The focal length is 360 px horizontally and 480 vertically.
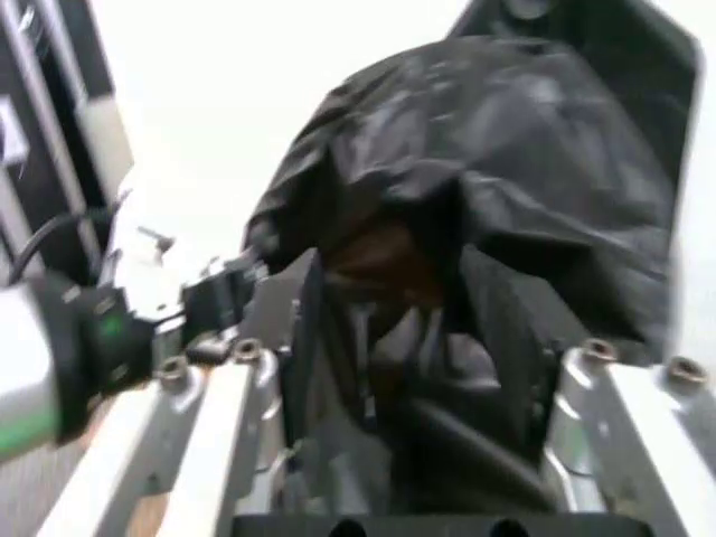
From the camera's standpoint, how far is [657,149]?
1.203 ft

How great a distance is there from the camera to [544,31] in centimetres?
39.3

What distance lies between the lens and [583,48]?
1.238 feet

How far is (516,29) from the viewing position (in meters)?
0.403
